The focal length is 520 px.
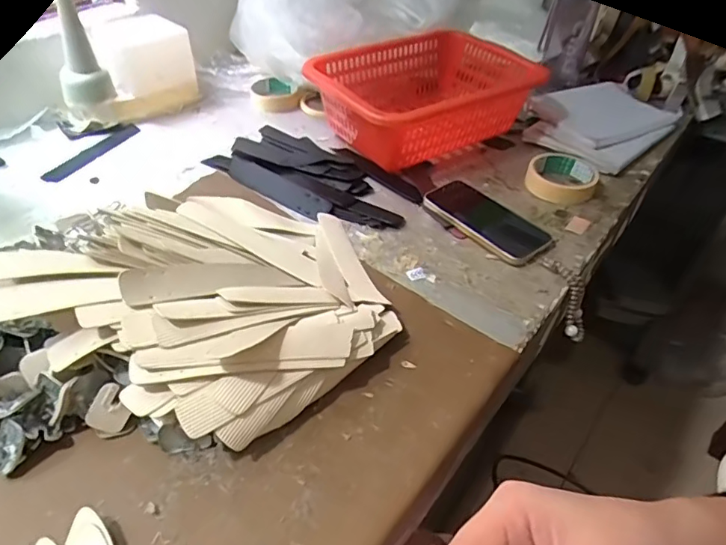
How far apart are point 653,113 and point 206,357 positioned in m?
0.825

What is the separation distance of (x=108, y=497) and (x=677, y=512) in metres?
0.380

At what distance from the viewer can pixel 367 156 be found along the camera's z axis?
29.74 inches

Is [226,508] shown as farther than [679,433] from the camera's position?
No

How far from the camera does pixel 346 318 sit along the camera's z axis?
483 mm

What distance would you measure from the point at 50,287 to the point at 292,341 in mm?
194

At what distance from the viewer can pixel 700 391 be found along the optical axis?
1.319 meters

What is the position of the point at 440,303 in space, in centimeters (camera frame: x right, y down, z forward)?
(8.3, 3.3, 55.5)

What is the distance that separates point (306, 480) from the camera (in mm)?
404

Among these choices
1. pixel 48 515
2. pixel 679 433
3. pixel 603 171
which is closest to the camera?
pixel 48 515

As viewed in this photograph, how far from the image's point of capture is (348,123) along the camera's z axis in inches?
29.28

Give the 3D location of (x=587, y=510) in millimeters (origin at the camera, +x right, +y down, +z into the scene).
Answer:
(104, 110, 241)

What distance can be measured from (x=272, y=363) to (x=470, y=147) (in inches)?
20.63

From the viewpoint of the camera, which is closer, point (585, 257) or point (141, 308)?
point (141, 308)

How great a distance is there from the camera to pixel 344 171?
2.332 ft

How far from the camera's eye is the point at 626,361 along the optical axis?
1.334m

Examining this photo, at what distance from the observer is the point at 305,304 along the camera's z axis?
47.8 centimetres

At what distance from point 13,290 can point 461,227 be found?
1.514 feet

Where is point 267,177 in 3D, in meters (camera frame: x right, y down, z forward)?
(-0.129, -0.128, 0.702)

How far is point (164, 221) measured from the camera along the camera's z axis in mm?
508

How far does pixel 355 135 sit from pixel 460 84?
0.265 metres

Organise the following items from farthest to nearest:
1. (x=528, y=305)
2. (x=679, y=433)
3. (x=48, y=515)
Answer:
(x=679, y=433) > (x=528, y=305) > (x=48, y=515)

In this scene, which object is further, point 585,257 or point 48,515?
point 585,257
